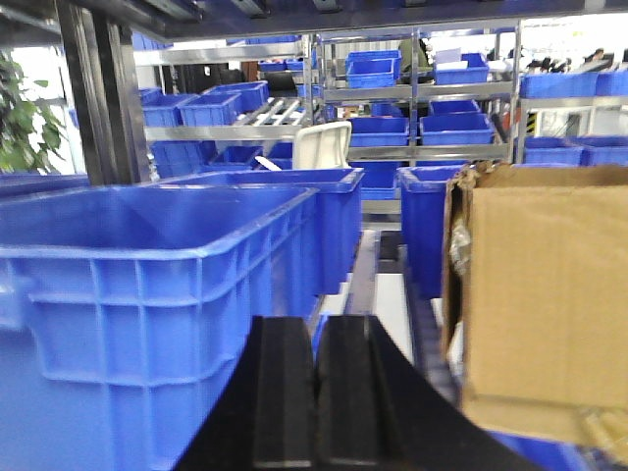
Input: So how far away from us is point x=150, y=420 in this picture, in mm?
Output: 296 millimeters
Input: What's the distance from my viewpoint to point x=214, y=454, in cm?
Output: 7.4 centimeters
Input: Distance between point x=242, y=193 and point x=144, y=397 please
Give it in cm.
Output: 43.1 centimeters
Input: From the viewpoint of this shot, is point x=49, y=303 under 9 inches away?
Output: no
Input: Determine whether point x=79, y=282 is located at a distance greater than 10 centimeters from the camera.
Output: yes
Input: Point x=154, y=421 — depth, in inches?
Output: 11.8 inches
